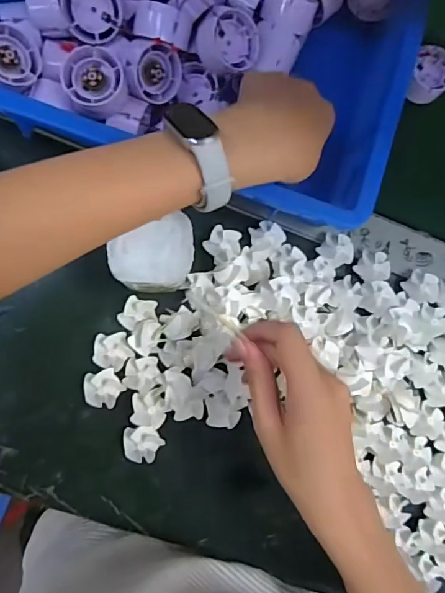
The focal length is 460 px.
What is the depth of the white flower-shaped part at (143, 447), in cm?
39.8
